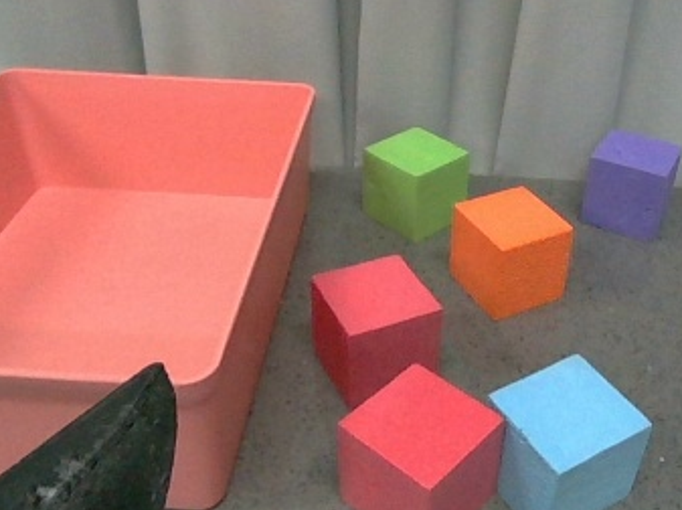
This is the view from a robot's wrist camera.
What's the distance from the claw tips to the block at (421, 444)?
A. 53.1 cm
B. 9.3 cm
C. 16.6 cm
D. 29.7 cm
D. 29.7 cm

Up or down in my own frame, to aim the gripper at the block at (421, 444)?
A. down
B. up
A. down

